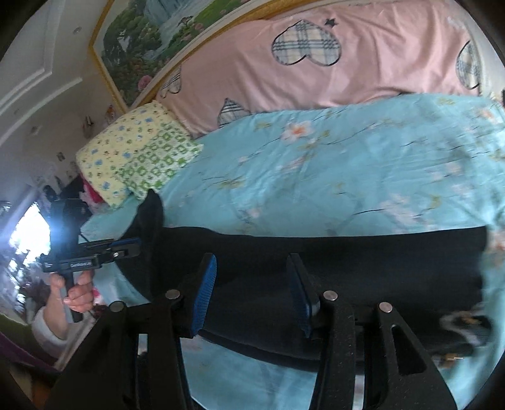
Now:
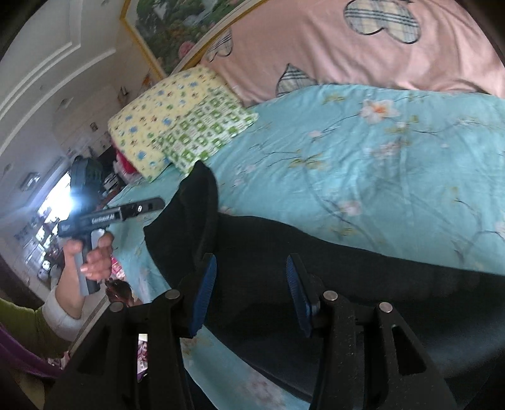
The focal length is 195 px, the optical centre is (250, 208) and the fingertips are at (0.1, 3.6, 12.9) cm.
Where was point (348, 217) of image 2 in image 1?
[252, 219]
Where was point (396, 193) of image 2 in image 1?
[289, 197]
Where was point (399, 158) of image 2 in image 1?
[300, 170]
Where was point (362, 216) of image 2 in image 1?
[260, 217]
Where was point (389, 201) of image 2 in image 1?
[282, 203]
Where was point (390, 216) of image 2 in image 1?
[280, 214]
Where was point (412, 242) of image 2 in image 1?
[291, 228]
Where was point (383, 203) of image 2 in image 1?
[277, 206]
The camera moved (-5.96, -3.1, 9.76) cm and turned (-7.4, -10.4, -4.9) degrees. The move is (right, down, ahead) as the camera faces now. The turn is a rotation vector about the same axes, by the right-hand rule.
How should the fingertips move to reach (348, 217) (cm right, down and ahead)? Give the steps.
Same point in image 1: (252, 219)
Lens distortion: too large to triangulate
Depth by eye ≈ 21.6 cm
Right of the camera ≈ 11.9 cm
Down from the camera ≈ 1.1 cm
Offset = (right, down, depth) − fingertips = (11.9, 1.1, 21.6) − (0.1, 3.6, 12.9) = (11.8, -2.5, 8.7) cm
Between the fingers? no
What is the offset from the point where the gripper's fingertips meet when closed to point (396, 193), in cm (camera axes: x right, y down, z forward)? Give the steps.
Same point in image 1: (289, 197)
Lens distortion: too large to triangulate
Depth by eye ≈ 18.9 cm
Right of the camera ≈ 17.9 cm
Down from the camera ≈ -1.9 cm
Offset = (right, down, depth) − fingertips = (17.9, -1.9, 18.9) − (0.1, 3.6, 12.9) = (17.8, -5.5, 6.0) cm
Between the fingers? no
